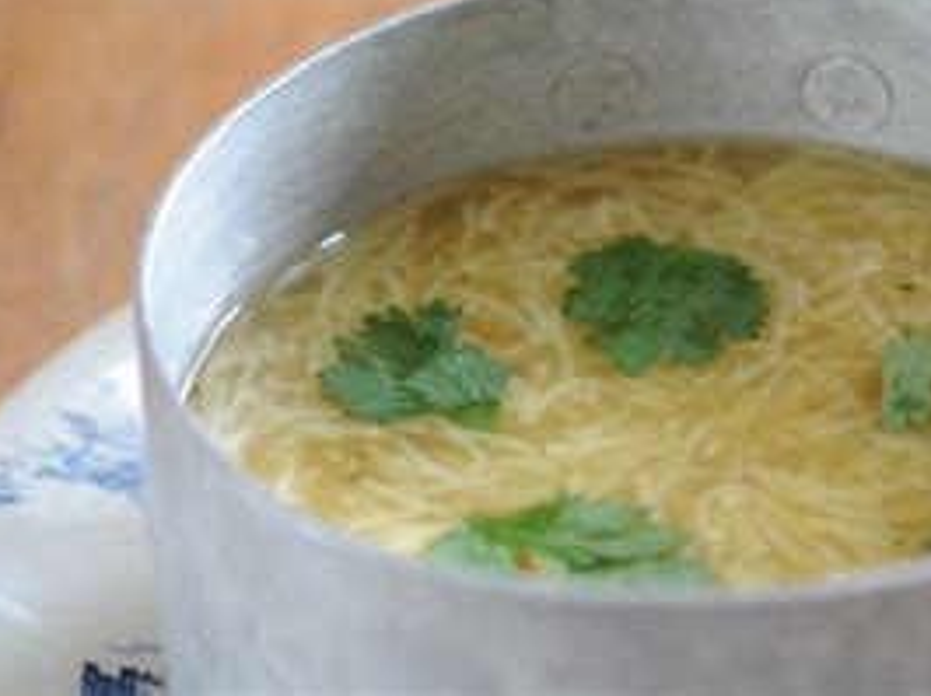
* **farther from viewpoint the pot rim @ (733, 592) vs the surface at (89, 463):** surface at (89, 463)
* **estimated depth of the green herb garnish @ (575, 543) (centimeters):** 58
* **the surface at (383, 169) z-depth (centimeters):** 67
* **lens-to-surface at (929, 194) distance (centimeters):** 68
